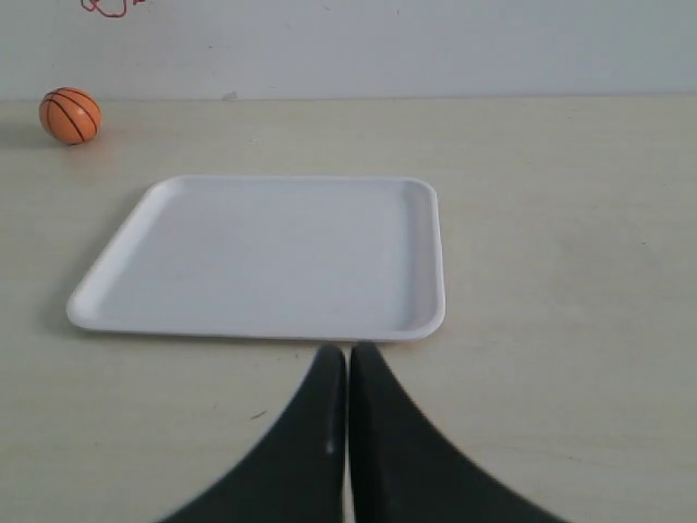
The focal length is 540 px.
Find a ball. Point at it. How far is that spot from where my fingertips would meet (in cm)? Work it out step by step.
Where the fingertips would meet: pixel (344, 382), depth ≈ 12.0 cm
Ball: pixel (71, 114), depth ≈ 56.4 cm
Forward = object depth - fingertip depth = 56.4 - 12.0 = 44.4 cm
Right of the fingertips ≈ -28.6 cm
Down from the fingertips ≈ -16.1 cm
Distance = sqrt(forward^2 + right^2 + down^2) = sqrt(44.4^2 + (-28.6)^2 + (-16.1)^2) = 55.2 cm
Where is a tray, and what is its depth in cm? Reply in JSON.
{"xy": [110, 311], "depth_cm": 38.1}
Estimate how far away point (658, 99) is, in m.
0.62
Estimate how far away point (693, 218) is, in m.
0.44
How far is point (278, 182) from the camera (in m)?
0.51
